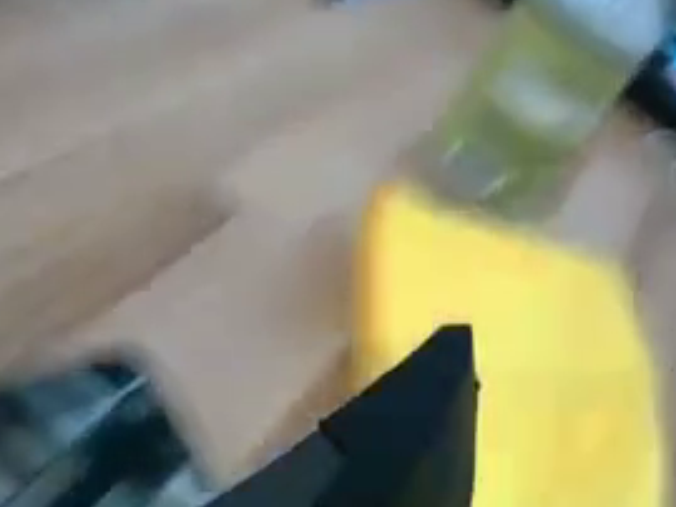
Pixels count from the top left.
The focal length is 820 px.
<question>How far apart are the cloth located at (x=526, y=400) and the phone located at (x=13, y=432) in real space, point to point in inches?</question>
<answer>7.3 inches</answer>
<question>how far apart the spot at (x=317, y=473) and the spot at (x=348, y=360)
Use inches.</question>
<answer>11.3 inches</answer>
<question>Work out how far the cloth located at (x=526, y=400) is from the camera's viewpoint. Use inches.</question>
<answer>13.2 inches</answer>
